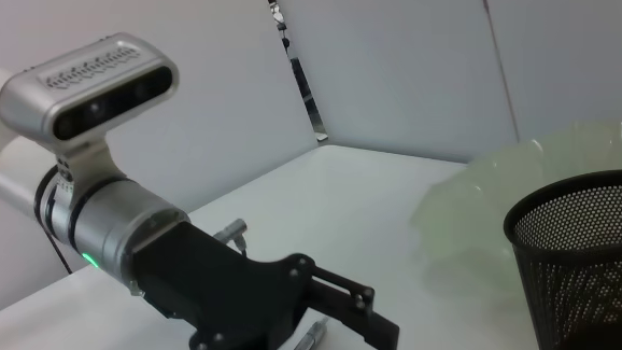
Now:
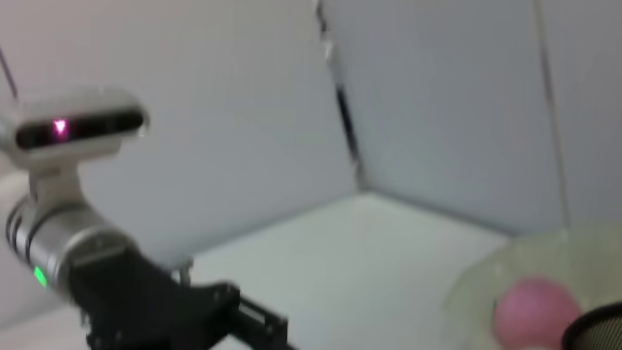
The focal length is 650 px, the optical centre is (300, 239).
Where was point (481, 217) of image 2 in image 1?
[437, 150]
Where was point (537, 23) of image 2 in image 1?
out of view
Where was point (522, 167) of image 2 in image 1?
[469, 91]
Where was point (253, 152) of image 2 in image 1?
[207, 115]
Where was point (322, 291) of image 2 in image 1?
[287, 238]
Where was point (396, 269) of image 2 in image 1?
[358, 208]
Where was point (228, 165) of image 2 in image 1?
[183, 130]
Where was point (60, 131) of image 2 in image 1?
moved
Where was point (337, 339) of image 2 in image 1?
hidden
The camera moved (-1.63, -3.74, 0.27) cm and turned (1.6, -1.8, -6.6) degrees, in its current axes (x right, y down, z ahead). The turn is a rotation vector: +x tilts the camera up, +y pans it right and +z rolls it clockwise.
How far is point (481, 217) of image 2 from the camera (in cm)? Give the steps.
In image 1: (437, 150)
Lens distortion: small
Corrected for the turn = (437, 150) rotated by (-1.6, 1.8, 6.6) degrees = (466, 185)
Shift in y = 185 - 217 = -32 px
Pixels from centre = 185 - 239 = -54 px
Depth = (focal length × move down - pixels from centre × move ahead) / shift = (650 × (-3.74) - (-54) × 0.27) / (-32) = (-2431 - (-14.58)) / (-32) = -2416.42 / (-32) = 75.5 cm
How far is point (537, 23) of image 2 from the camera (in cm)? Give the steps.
In image 1: out of view, so can't triangulate
Depth by eye ≈ 56.6 cm
